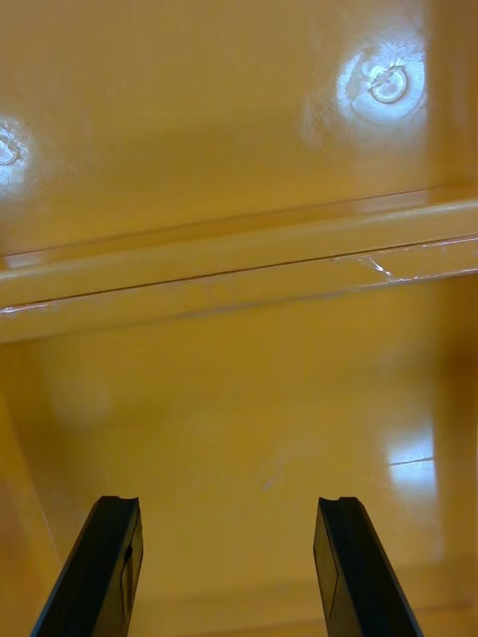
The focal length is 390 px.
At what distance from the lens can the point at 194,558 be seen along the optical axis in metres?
0.281

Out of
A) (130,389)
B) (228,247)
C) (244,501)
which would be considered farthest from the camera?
(244,501)

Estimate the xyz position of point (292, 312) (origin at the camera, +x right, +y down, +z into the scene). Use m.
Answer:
(0.037, -0.004, 0.235)

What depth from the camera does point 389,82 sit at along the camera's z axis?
0.667 feet

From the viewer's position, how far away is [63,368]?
0.797ft

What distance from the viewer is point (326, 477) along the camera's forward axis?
265 mm

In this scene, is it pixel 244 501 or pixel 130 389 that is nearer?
pixel 130 389

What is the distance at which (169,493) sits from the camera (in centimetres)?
26.6

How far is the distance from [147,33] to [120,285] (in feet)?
0.436

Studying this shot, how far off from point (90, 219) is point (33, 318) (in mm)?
75

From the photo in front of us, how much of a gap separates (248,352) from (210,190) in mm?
97

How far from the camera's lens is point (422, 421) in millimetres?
255

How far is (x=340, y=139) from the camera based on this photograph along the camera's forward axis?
0.211 m

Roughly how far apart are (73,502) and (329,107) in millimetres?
293

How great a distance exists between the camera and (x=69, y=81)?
0.201m

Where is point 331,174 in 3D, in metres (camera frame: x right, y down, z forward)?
(0.055, -0.079, 0.215)

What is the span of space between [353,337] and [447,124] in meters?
0.128

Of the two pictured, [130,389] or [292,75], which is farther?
[130,389]

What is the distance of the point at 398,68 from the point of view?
7.94 inches

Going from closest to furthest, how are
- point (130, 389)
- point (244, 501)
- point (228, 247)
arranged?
point (228, 247), point (130, 389), point (244, 501)

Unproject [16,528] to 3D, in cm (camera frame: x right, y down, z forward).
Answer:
(-13.8, 13.6, 25.1)

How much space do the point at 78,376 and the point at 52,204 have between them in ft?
0.339

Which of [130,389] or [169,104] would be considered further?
[130,389]
